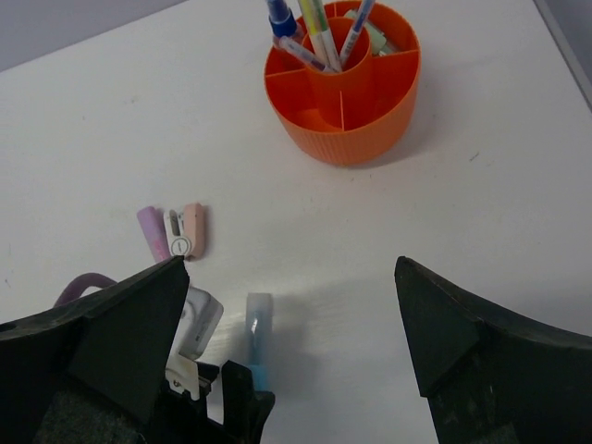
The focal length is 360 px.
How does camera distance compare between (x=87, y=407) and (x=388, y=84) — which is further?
(x=388, y=84)

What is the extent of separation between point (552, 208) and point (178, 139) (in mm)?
439

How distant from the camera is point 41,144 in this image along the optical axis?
1.732 feet

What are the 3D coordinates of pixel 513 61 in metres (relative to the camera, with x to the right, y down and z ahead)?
(0.236, -0.178, 0.404)

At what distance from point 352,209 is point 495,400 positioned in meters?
0.332

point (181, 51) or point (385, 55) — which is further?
point (181, 51)

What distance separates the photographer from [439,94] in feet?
1.355

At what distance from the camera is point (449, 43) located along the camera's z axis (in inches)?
16.83

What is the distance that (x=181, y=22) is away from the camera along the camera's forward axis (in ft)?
1.743

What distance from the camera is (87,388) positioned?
3.22 inches

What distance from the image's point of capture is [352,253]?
1.267ft

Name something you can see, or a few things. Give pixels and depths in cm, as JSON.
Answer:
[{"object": "orange pot", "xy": [342, 92], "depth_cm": 33.1}]

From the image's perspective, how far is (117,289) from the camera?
0.340 feet

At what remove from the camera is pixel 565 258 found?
0.341 m

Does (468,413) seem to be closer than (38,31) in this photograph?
Yes

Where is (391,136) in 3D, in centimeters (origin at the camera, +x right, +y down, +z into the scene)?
(8.7, -8.2, 35.9)

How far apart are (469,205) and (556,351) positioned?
0.346 metres

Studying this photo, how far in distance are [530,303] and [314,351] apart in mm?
211
